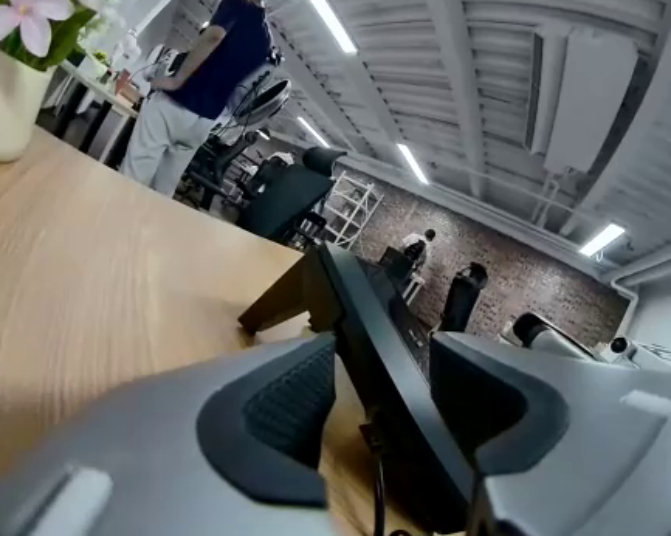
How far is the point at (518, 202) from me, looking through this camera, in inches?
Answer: 121.5 inches.
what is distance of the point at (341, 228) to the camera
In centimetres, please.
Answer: 515.6 centimetres.
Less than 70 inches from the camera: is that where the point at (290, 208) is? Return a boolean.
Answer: True
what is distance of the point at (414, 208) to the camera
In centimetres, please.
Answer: 450.3 centimetres.
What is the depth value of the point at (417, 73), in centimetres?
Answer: 210.6 centimetres.
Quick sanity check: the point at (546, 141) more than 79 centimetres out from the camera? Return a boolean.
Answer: True
